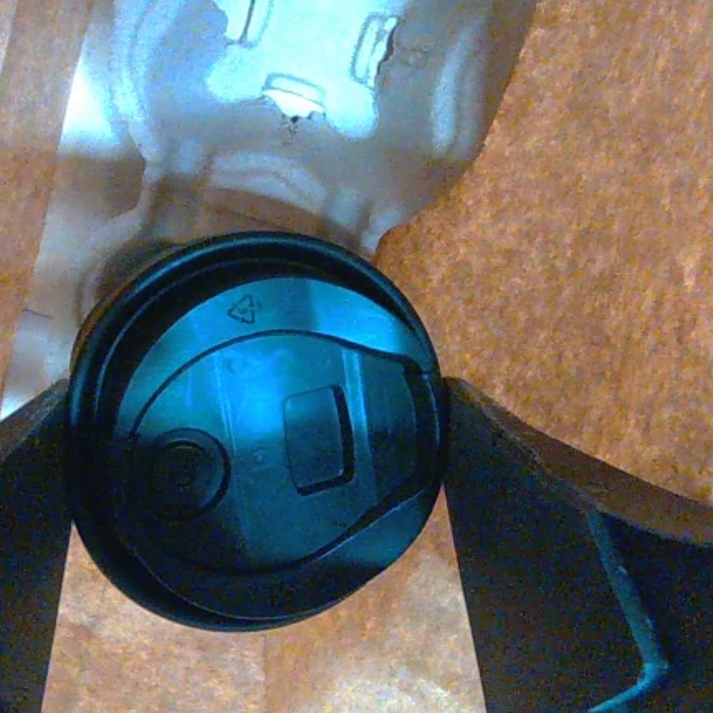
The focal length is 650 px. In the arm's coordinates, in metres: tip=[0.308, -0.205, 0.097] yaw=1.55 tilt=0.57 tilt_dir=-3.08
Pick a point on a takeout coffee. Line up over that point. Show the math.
Takeout coffee: at (255, 430)
Going straight down, the gripper lands at: (264, 387)
Gap right in the image ≈ 0.000 m
Gap up in the image ≈ 0.001 m
Image right, in the arm's axes = (cos(yaw), sin(yaw)) = (cos(1.55), sin(1.55)) = (0.021, 1.000)
Image up, in the arm's axes = (-sin(yaw), cos(yaw)) = (-1.000, 0.021)
Move = gap right × image right + gap up × image up = 0.000 × (0.021, 1.000) + 0.001 × (-1.000, 0.021) = (-0.001, 0.000) m
New position = tip + move = (0.308, -0.205) + (-0.001, 0.000) = (0.307, -0.205) m
Length of the move = √((-0.001)² + 0.000²) = 0.001 m
Lined up already (within 0.02 m)? 0.001 < 0.02, so yes
